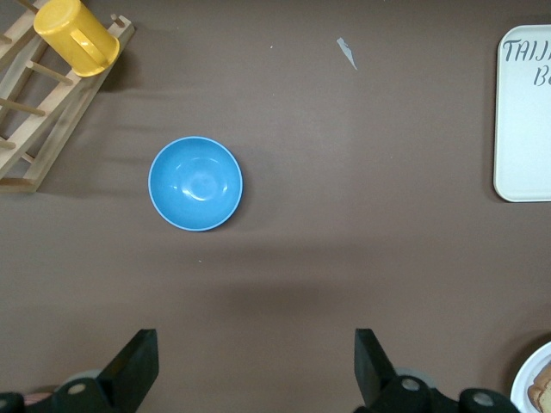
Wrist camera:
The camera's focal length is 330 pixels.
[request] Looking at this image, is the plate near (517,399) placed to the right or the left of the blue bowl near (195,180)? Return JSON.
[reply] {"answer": "right"}
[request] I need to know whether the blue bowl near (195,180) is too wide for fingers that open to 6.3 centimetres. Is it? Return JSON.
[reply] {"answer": true}
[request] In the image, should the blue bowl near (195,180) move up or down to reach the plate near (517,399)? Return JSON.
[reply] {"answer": "down"}
